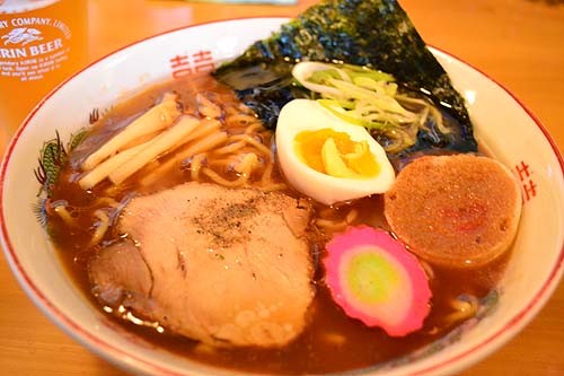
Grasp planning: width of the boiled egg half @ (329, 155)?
1.5 inches

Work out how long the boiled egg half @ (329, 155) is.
2.3 inches

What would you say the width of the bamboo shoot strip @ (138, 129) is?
0.3 inches

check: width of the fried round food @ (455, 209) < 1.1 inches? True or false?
false

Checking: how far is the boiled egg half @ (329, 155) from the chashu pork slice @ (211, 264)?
3.3 inches

